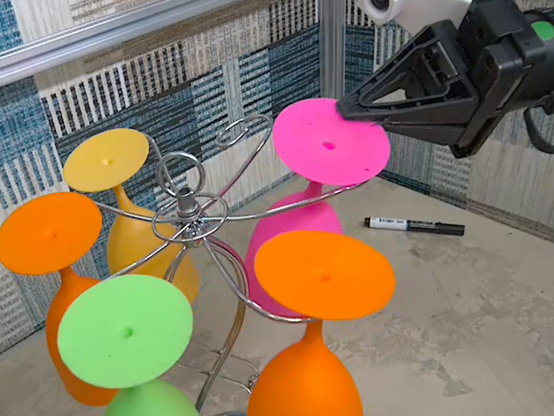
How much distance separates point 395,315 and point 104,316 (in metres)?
0.53

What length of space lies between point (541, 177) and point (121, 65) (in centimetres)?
65.7

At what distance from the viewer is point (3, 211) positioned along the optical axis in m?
0.65

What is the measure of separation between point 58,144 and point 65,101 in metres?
0.06

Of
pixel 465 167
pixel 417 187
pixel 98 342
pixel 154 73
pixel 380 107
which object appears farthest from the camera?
pixel 417 187

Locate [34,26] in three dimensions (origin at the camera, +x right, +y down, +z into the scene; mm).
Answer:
(-317, -222, 606)

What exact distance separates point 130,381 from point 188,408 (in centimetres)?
9.9

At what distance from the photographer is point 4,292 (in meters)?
0.68

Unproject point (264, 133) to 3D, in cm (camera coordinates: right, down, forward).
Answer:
(-3.6, -13.4, 98.6)

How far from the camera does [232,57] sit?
872mm

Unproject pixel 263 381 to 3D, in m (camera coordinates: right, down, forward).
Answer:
(-0.012, 0.109, 0.332)

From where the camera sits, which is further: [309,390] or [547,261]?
[547,261]

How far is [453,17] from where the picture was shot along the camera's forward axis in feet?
1.28

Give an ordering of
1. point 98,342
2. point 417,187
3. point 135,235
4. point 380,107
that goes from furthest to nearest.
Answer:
point 417,187 → point 135,235 → point 380,107 → point 98,342

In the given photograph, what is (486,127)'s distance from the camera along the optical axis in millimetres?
384

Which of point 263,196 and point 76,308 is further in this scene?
point 263,196

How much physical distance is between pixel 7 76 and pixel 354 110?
1.379 feet

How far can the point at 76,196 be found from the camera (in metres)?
0.34

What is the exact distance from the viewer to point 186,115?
84.0 centimetres

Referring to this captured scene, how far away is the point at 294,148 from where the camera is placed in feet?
1.12

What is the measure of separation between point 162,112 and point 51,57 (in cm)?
24.5

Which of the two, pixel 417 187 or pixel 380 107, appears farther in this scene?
pixel 417 187

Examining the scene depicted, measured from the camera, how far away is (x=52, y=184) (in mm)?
697
